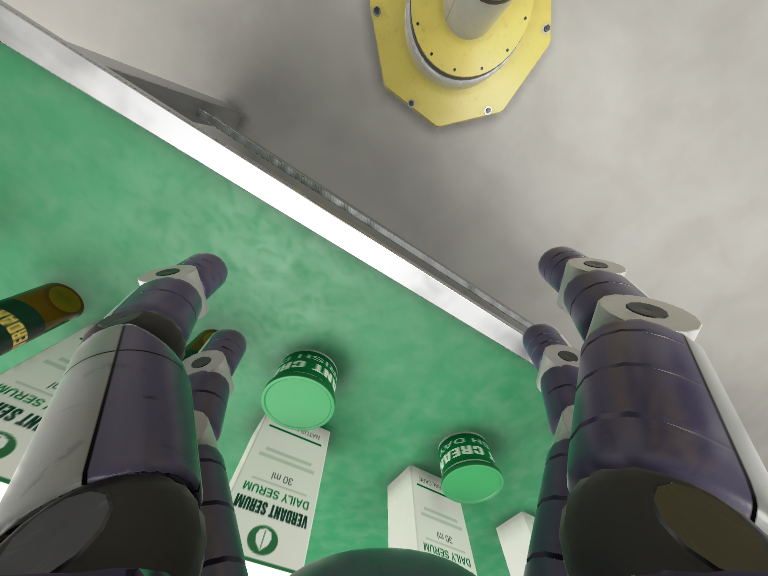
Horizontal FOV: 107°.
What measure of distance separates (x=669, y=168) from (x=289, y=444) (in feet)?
5.372

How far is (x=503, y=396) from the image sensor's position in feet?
1.746

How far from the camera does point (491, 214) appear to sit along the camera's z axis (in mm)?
1201

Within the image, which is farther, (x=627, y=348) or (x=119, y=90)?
(x=119, y=90)

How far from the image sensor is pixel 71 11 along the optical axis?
36.62 inches

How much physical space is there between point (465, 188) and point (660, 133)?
2.460 ft

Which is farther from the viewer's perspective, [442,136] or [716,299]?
[716,299]

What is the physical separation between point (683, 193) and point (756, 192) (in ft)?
0.989

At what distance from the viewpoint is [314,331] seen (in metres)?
0.473

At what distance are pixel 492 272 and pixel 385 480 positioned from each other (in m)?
0.979

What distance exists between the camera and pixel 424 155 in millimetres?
1108

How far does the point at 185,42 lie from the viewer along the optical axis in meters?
0.964

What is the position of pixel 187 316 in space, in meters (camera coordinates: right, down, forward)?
(-0.088, 0.013, 0.126)

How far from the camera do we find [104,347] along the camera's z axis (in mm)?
83

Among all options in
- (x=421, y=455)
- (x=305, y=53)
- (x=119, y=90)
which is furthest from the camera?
(x=305, y=53)

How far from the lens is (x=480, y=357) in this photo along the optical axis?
495 millimetres

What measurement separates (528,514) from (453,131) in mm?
1209

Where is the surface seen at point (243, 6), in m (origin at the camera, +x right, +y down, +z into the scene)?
(-0.461, -0.923, 0.927)

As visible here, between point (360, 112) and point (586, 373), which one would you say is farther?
point (360, 112)

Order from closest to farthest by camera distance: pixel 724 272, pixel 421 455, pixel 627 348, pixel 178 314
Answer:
pixel 627 348, pixel 178 314, pixel 421 455, pixel 724 272

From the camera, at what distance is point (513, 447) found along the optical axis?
0.589 metres

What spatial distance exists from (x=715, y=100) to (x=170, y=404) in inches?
68.92

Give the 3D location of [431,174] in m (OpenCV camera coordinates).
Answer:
(0.191, -0.456, 1.136)
